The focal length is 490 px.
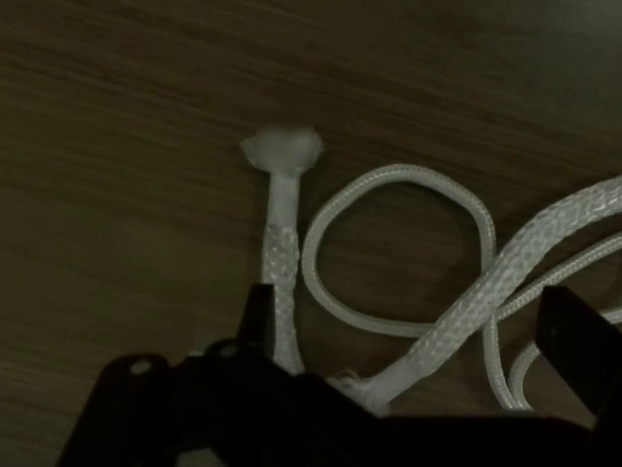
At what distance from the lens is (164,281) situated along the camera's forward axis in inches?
8.15

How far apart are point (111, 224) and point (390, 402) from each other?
0.480 ft

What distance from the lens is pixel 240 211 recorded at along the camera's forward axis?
0.200 meters

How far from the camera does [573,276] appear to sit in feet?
0.700

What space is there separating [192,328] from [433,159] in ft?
0.406

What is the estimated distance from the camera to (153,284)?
207 mm

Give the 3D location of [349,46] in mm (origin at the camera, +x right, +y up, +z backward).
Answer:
(14, 70, -184)

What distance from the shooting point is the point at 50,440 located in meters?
0.227

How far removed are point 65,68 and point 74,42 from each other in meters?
0.010

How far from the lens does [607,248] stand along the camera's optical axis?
0.203m

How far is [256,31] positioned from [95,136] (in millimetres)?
73

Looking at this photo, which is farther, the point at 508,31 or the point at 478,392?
the point at 478,392

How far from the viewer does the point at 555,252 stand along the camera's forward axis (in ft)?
0.686

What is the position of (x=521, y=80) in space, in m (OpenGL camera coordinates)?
(0.081, 0.059, -0.190)

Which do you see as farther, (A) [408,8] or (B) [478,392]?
(B) [478,392]

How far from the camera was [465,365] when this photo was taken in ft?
0.735

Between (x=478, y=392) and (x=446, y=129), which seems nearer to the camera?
(x=446, y=129)

